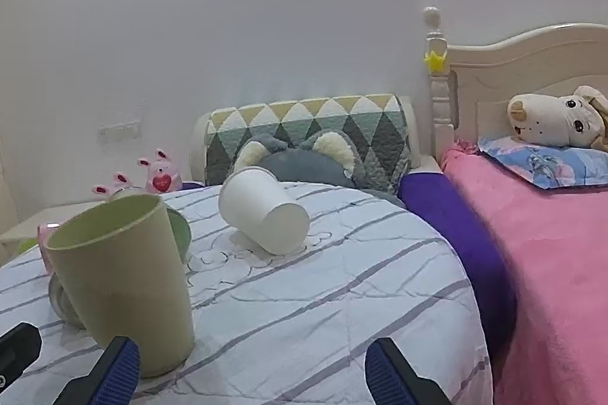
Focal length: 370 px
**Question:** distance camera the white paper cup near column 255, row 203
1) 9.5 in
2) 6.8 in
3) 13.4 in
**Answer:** 3

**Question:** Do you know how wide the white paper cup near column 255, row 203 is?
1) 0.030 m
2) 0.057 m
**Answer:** 2

